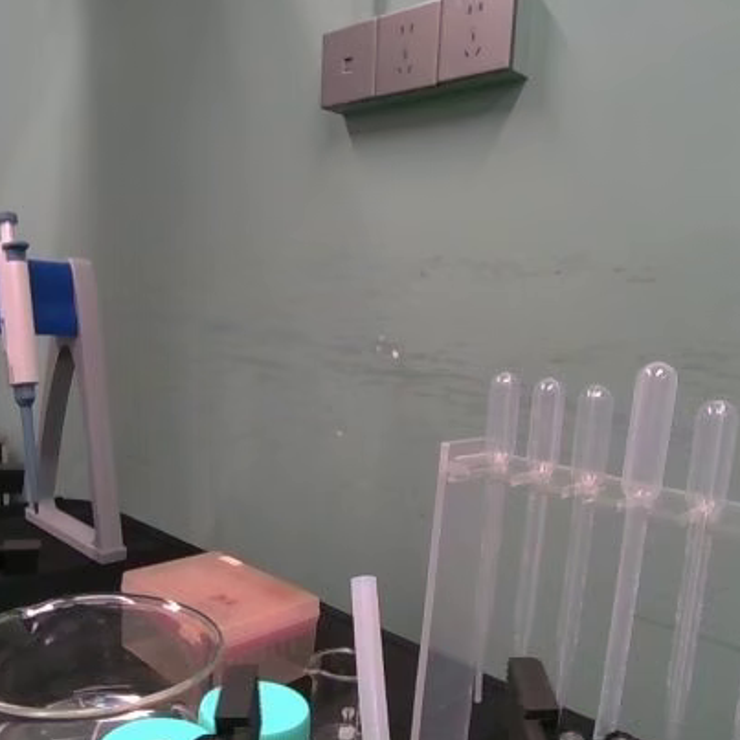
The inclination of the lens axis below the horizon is 4°.
